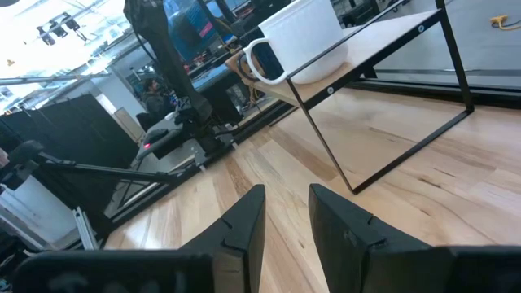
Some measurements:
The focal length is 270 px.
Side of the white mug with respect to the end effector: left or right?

Right

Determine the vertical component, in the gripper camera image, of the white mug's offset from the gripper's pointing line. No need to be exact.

Up 7 cm

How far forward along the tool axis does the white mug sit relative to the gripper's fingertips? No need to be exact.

22 cm

